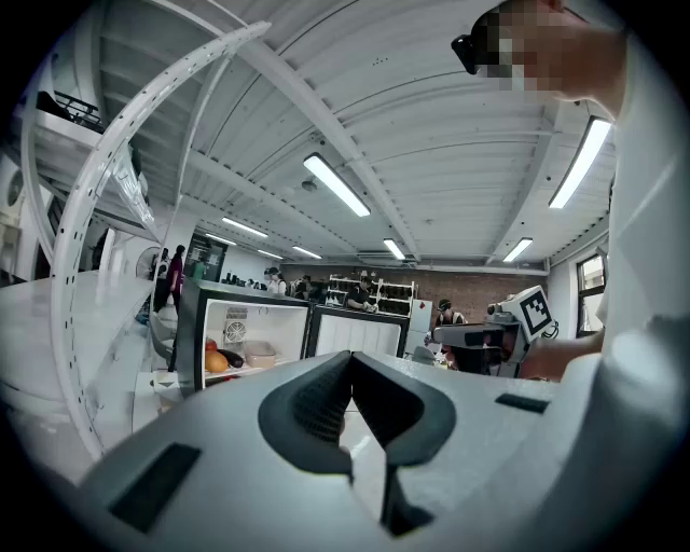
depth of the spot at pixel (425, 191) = 2.05 metres
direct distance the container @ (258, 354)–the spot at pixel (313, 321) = 0.24 metres
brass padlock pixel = not in the image
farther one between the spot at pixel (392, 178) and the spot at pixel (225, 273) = the spot at pixel (225, 273)
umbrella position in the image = no umbrella in this image
